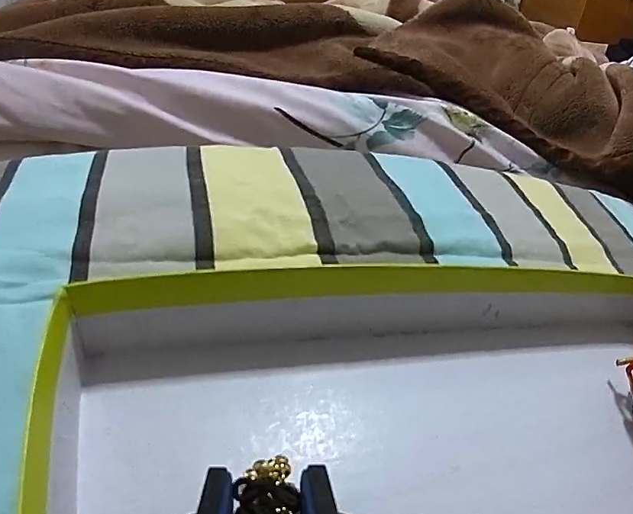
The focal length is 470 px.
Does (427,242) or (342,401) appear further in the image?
(427,242)

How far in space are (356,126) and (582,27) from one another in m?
1.769

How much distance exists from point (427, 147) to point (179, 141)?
23.2cm

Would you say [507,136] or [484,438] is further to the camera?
[507,136]

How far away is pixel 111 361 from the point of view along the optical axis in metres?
0.141

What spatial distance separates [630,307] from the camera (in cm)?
20.5

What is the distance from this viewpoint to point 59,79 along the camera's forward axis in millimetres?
383

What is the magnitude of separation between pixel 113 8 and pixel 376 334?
0.610 metres

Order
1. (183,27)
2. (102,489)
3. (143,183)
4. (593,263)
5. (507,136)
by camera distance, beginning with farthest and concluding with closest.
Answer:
1. (183,27)
2. (507,136)
3. (593,263)
4. (143,183)
5. (102,489)

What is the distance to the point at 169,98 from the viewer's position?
1.320 feet

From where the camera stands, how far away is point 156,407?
13.4cm

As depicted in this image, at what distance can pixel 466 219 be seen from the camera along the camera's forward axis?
9.72 inches

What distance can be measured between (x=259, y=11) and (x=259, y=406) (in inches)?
22.98

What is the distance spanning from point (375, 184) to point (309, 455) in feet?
0.523

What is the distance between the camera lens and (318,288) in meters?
0.152

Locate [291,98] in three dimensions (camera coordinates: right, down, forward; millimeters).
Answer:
(-20, -149, 421)

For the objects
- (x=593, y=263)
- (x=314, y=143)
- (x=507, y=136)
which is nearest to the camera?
(x=593, y=263)

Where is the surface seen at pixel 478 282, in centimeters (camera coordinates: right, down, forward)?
(6.1, 0.8, 17.0)

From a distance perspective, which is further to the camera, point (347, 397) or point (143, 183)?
point (143, 183)

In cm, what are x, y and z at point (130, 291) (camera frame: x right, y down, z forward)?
(-5.6, 0.9, 13.3)

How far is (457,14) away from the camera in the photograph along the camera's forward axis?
0.621 meters

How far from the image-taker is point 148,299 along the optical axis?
136 mm
